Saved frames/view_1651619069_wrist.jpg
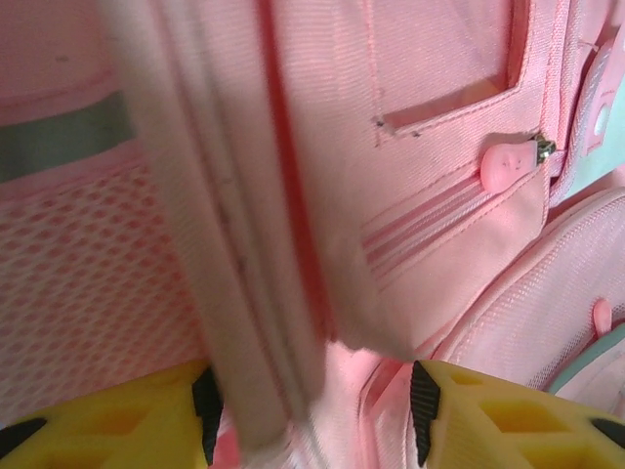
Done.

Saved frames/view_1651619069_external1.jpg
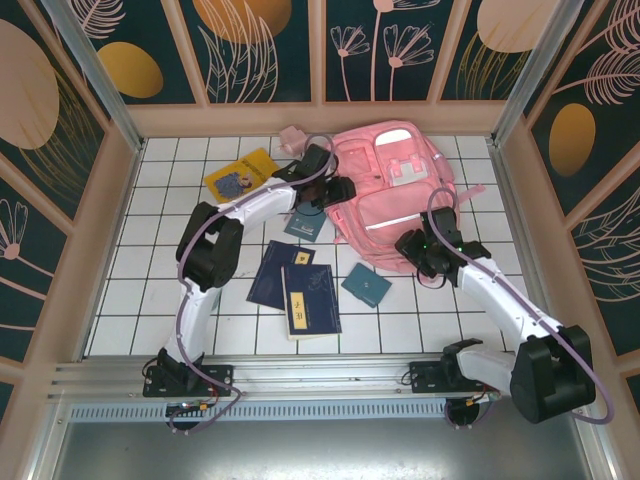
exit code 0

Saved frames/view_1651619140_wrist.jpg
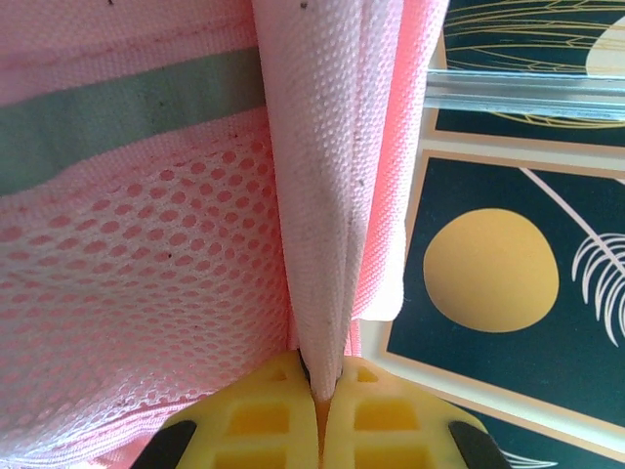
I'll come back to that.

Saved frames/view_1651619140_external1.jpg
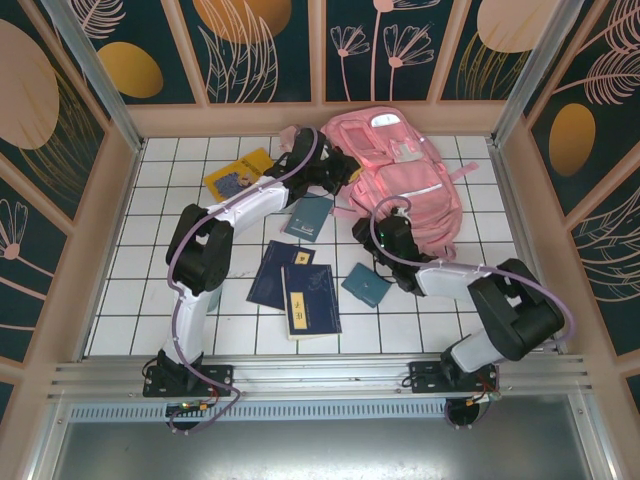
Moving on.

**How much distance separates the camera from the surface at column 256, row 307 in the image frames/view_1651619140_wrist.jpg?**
9.2cm

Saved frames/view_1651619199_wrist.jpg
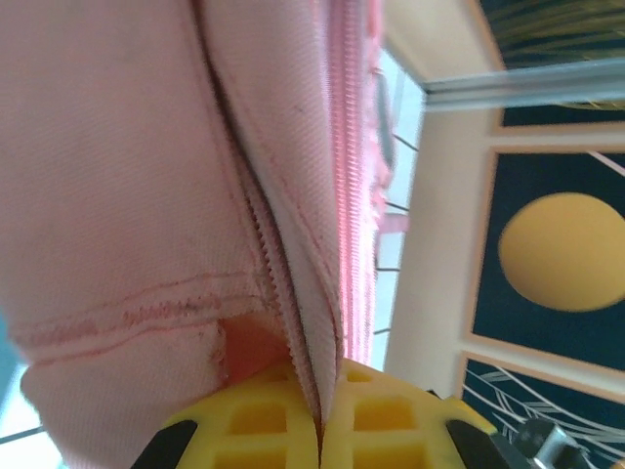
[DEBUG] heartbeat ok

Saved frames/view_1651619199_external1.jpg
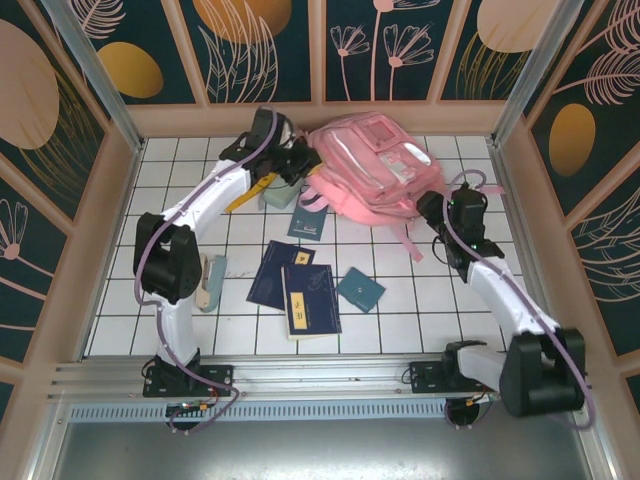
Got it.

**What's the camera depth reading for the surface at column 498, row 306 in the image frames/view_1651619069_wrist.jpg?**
14.1cm

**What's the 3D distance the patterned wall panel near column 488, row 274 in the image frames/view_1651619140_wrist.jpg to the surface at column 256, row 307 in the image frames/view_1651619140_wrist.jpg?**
53.7cm

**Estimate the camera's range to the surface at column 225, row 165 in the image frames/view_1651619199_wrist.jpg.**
8.5cm

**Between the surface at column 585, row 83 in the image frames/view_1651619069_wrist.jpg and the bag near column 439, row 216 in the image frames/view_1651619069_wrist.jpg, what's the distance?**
9.4cm

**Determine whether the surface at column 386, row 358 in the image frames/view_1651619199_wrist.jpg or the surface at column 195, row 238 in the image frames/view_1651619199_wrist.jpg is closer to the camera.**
The surface at column 195, row 238 in the image frames/view_1651619199_wrist.jpg

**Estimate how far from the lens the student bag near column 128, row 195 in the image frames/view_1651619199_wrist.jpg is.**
9.5cm

